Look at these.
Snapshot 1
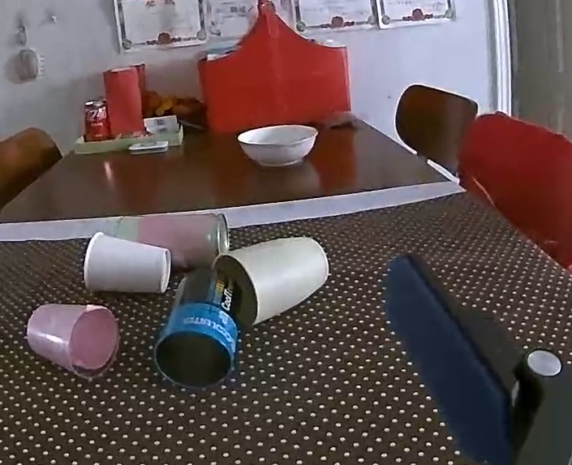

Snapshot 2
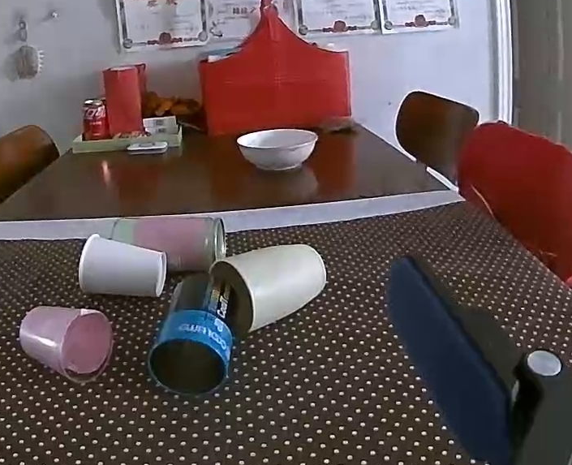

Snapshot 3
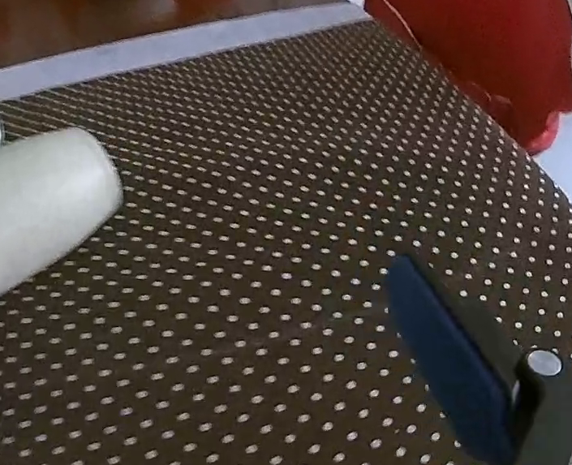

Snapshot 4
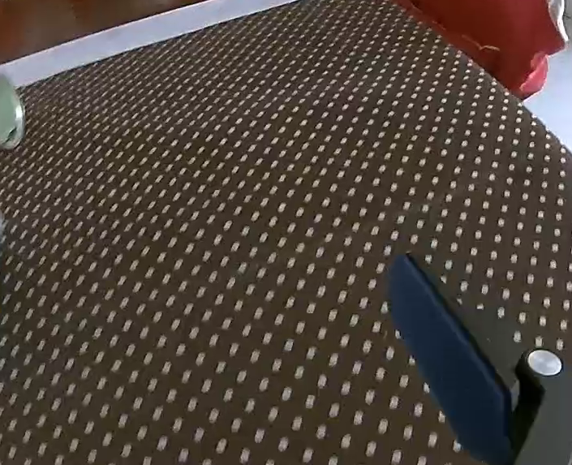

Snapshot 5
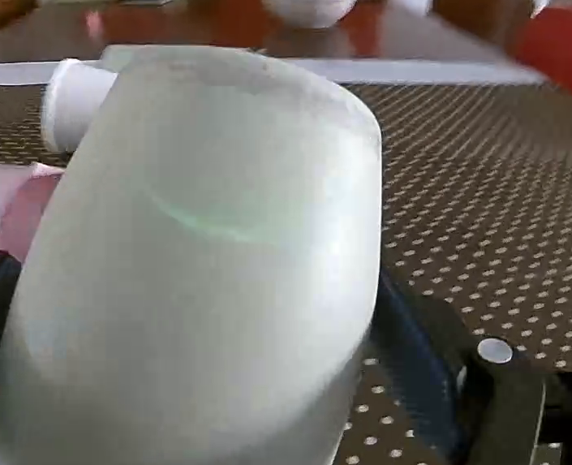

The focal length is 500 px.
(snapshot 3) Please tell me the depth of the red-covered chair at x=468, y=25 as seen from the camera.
Looks like 54.2 cm.

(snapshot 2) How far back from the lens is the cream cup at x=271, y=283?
Estimated at 49.1 cm.

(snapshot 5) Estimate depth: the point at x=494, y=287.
That's 26.6 cm.

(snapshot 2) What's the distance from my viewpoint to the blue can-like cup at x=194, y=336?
Maybe 40.3 cm.

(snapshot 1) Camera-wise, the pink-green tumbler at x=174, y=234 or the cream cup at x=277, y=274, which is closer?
The cream cup is nearer.

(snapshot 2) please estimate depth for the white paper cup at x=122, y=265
55.0 cm.

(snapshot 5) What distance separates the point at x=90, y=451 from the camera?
7.5 cm or so.

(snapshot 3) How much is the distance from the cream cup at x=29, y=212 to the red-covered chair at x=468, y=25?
Close to 52.3 cm.

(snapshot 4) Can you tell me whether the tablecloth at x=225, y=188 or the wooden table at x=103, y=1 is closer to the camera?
That would be the tablecloth.

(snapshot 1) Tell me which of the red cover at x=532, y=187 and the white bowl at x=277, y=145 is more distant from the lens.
The white bowl sits farther back.

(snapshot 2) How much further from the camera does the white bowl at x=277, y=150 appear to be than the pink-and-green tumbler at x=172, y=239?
39.8 cm behind.

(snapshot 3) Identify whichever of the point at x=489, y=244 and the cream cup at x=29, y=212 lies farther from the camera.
That's the point at x=489, y=244.

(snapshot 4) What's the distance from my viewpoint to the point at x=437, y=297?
Maybe 10.0 cm.

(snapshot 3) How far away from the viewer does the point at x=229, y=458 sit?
Roughly 21.0 cm.

